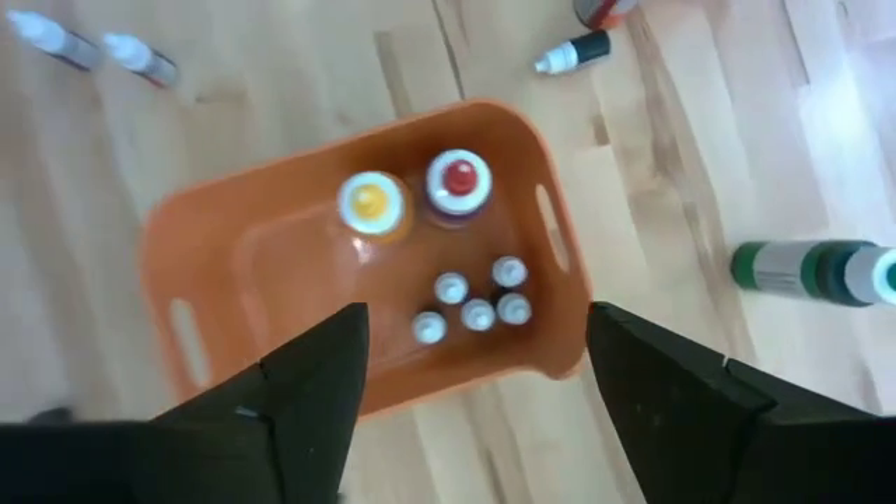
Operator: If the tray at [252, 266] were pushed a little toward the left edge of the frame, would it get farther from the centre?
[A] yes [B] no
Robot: A
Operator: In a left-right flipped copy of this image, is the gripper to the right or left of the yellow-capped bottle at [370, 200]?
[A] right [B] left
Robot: B
